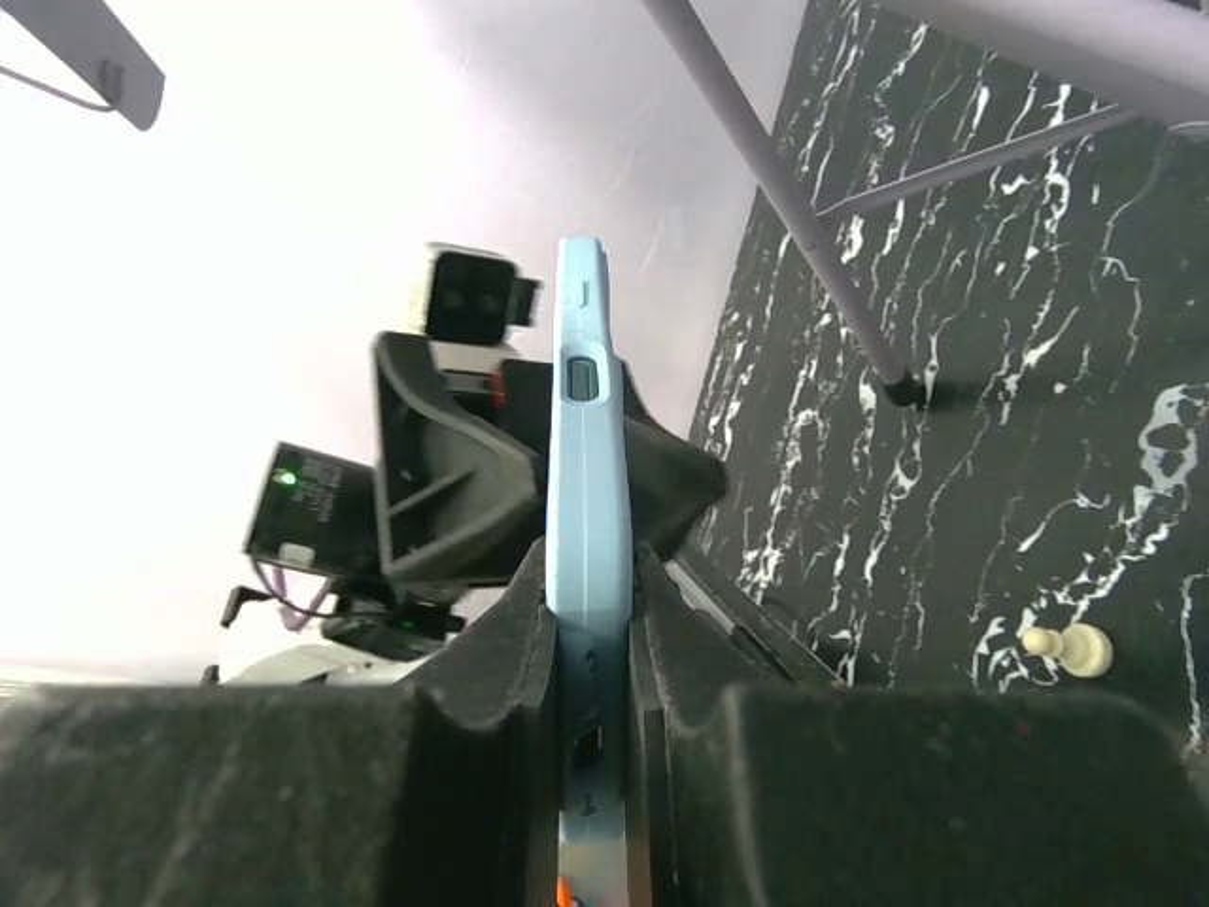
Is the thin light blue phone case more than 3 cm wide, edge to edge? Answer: nope
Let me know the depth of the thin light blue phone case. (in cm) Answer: 10.8
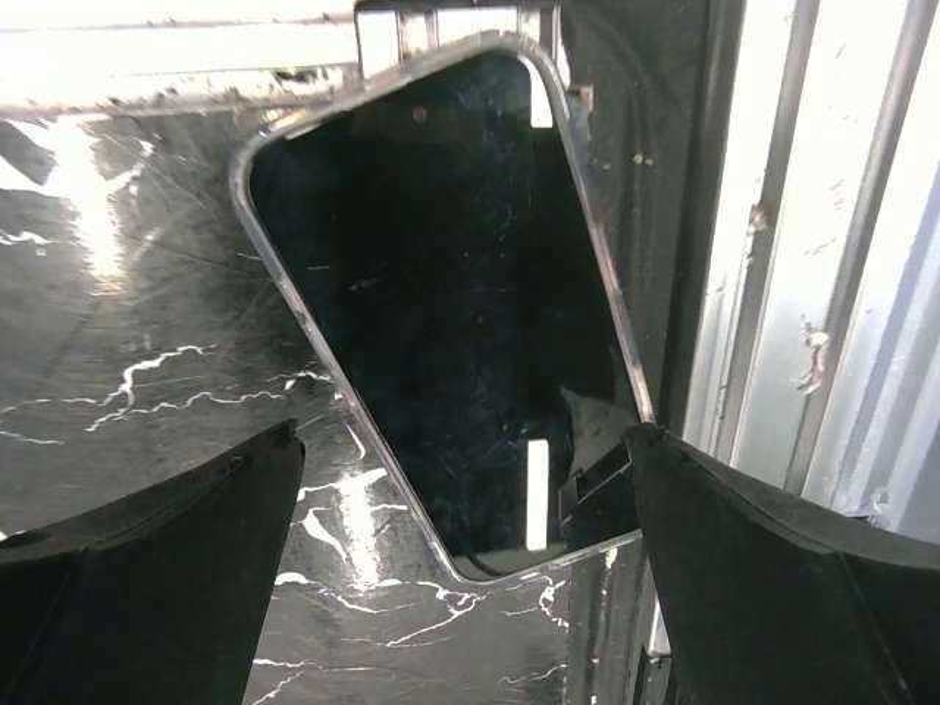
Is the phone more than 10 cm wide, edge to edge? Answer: nope
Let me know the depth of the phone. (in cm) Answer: 13.1
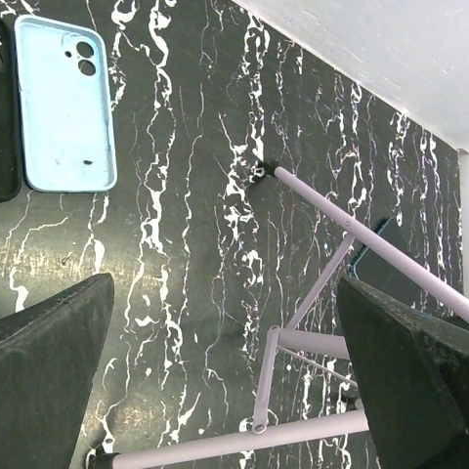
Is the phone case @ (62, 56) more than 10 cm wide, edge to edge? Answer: nope
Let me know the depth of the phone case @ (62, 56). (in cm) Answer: 33.9
